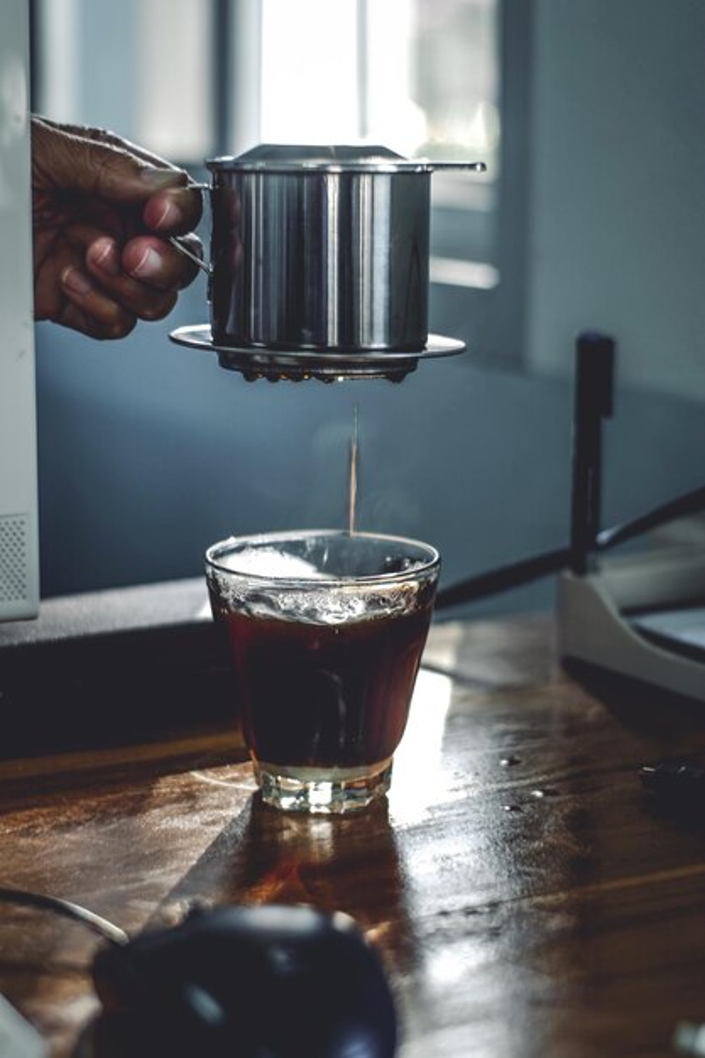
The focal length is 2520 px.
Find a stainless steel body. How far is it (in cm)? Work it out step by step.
Pixel: (320, 250)
Opposite edges: (212, 250), (428, 250)
Size in pixels = 428 − 212 = 216 px
Real size ≈ 6.8 cm
Distance = focal length × real size ÷ size in pixels = 2520 × 6.8 ÷ 216 = 79.3 cm
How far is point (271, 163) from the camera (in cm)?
79.1
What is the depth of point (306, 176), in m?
0.785
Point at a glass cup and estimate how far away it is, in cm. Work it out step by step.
Pixel: (325, 654)
Opposite edges: (322, 533), (325, 810)
Size in pixels = √((325 − 322)² + (810 − 533)²) = 277 px
Real size ≈ 8.9 cm
Distance = focal length × real size ÷ size in pixels = 2520 × 8.9 ÷ 277 = 81.0 cm
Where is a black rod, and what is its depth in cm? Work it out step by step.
Pixel: (589, 443)
Opposite edges: (580, 573), (595, 335)
Size in pixels = √((595 − 580)² + (573 − 335)²) = 238 px
Real size ≈ 9.6 cm
Distance = focal length × real size ÷ size in pixels = 2520 × 9.6 ÷ 238 = 101.6 cm
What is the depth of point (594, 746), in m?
0.894
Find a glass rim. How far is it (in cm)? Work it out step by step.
Pixel: (318, 582)
Opposite edges: (205, 556), (440, 561)
Size in pixels = √((440 − 205)² + (561 − 556)²) = 235 px
Real size ≈ 7.8 cm
Distance = focal length × real size ÷ size in pixels = 2520 × 7.8 ÷ 235 = 83.6 cm
